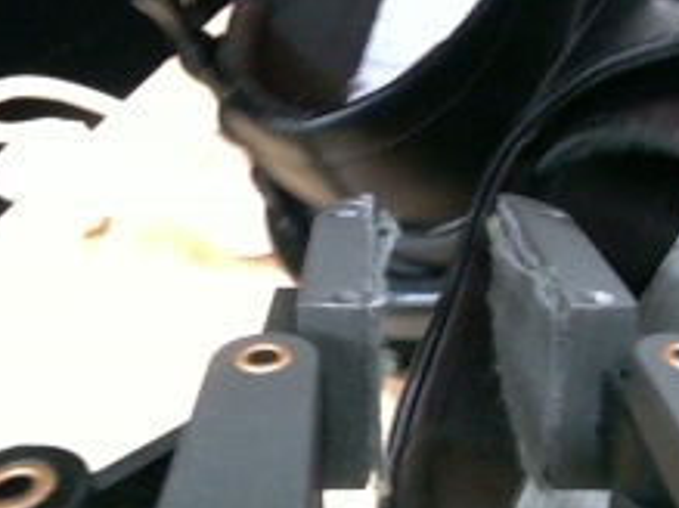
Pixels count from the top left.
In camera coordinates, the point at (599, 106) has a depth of 9.2cm.
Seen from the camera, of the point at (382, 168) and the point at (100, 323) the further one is the point at (100, 323).
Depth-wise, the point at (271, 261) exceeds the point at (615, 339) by 30.6cm.
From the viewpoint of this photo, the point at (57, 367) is 38.5cm away.
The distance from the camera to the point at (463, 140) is 15.3cm.
